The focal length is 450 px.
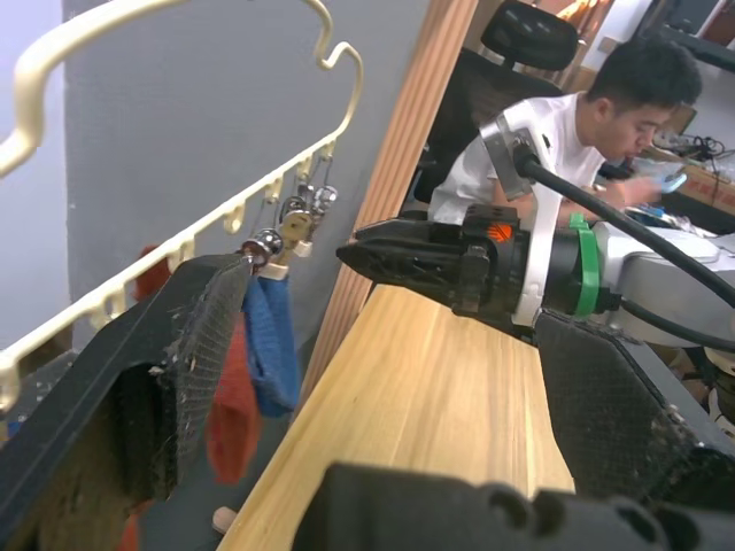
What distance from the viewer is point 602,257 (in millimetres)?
232

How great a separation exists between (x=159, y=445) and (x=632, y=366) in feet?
0.253

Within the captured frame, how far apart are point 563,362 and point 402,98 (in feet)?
1.467

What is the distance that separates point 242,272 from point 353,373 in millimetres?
458

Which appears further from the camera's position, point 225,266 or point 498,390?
point 498,390

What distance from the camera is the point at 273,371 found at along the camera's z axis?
0.801 ft

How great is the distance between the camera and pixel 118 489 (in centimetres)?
6.5

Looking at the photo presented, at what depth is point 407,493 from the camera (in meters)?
0.052

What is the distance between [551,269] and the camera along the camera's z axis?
0.229 metres

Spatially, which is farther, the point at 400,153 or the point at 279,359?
the point at 400,153

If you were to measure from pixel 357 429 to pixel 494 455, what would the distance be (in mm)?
138

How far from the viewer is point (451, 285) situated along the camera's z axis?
0.235 m

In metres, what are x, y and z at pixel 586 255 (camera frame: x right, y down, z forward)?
(0.112, -0.012, 0.229)

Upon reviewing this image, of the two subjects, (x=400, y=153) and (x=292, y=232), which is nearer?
(x=292, y=232)

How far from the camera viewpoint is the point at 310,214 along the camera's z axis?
0.743 feet

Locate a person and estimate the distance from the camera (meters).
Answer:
(574, 127), 1.099 meters

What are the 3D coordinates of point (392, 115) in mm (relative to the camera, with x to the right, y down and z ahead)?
(30, -182, 501)

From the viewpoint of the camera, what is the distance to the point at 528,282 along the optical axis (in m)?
0.220
